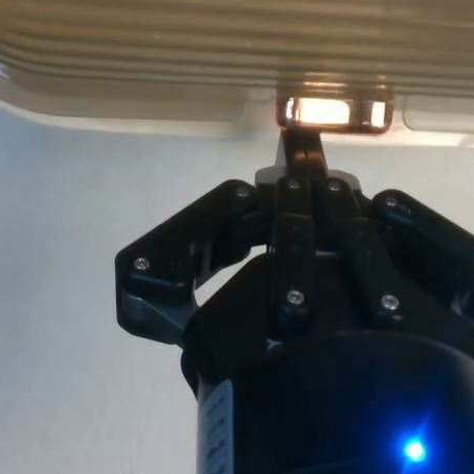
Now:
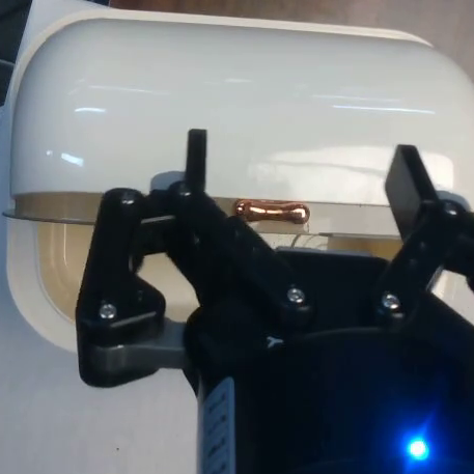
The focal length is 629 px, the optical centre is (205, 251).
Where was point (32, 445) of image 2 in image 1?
[11, 251]
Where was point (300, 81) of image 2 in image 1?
out of view
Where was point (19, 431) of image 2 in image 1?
out of view
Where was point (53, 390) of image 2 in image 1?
[31, 182]
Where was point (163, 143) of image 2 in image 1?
out of view
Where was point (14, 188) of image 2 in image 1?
out of view
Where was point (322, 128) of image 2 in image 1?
out of view
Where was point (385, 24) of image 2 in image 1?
out of view
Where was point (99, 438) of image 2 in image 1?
[97, 244]
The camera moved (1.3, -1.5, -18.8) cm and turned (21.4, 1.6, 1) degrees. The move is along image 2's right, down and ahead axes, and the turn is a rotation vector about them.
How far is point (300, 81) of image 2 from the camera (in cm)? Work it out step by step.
In image 1: out of view, so can't triangulate
Depth ≈ 39.0 cm
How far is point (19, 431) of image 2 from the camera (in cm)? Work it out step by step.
In image 1: out of view, so can't triangulate
Depth ≈ 62.8 cm
